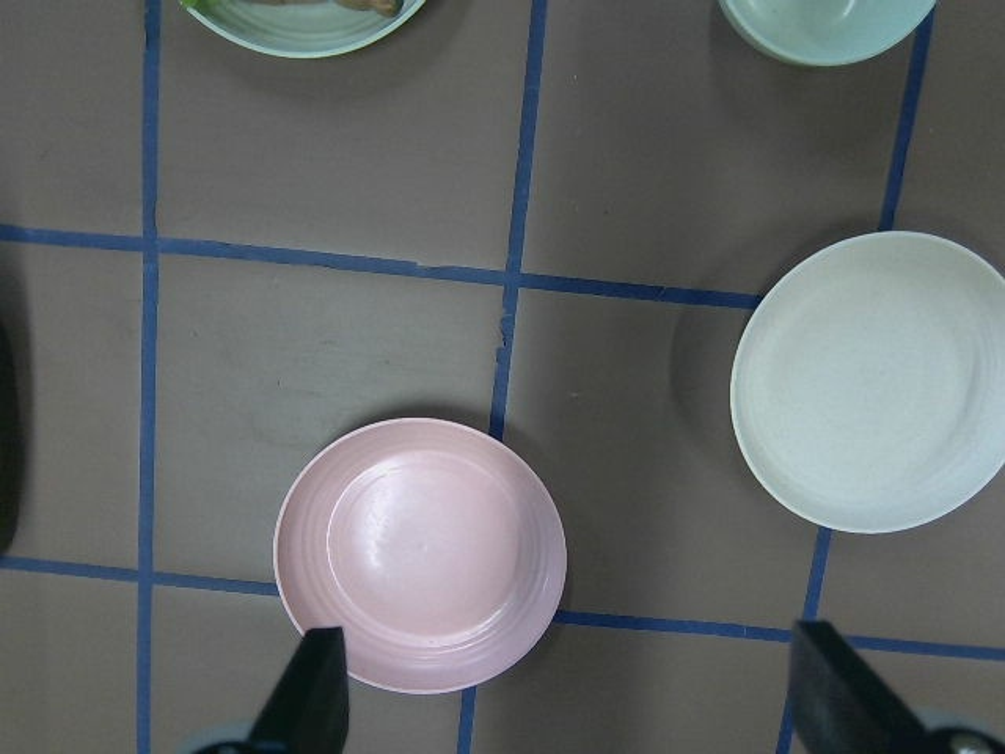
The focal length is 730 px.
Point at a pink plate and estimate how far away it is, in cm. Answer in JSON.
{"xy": [420, 541], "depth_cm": 52.0}
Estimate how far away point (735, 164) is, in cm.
47.5
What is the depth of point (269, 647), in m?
0.538
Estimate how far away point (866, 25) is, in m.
0.438
